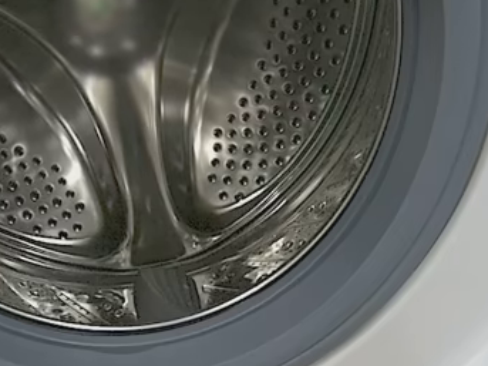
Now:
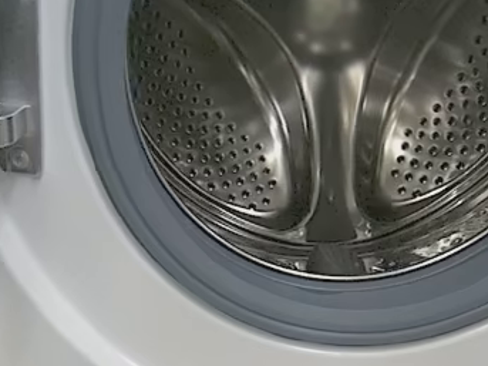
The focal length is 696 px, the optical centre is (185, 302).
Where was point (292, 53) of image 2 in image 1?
[68, 60]
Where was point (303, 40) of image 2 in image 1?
[79, 44]
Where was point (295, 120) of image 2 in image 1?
[88, 134]
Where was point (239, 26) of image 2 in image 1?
[1, 35]
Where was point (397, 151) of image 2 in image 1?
[210, 153]
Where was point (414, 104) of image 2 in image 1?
[220, 99]
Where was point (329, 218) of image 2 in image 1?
[152, 233]
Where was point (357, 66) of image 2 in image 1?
[146, 65]
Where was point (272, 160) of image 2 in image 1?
[73, 181]
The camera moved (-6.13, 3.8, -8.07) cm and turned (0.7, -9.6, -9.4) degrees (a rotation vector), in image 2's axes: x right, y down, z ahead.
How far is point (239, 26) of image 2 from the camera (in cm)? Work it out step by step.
In image 1: (1, 35)
Lens distortion: small
With the camera's turn undone = (1, 35) rotated by (-0.7, 9.6, 9.4) degrees = (165, 35)
Parallax in x = 165 - 239 = -74 px
Pixels from centre = 165 - 185 = -20 px
Depth = (focal length * move right - pixels from centre * move ahead) / parallax = (696 * (-6.13) - (-20) * (-8.07)) / (-74) = (-4266.48 - 161.4) / (-74) = -4427.88 / (-74) = 59.8 cm
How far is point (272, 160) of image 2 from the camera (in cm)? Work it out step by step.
In image 1: (73, 181)
Lens distortion: small
With the camera's turn undone = (73, 181) rotated by (-0.7, 9.6, 9.4) degrees = (210, 184)
Parallax in x = 210 - 272 = -62 px
Pixels from centre = 210 - 185 = 25 px
Depth = (focal length * move right - pixels from centre * move ahead) / parallax = (696 * (-6.13) - 25 * (-8.07)) / (-62) = (-4266.48 - (-201.75)) / (-62) = -4064.73 / (-62) = 65.6 cm
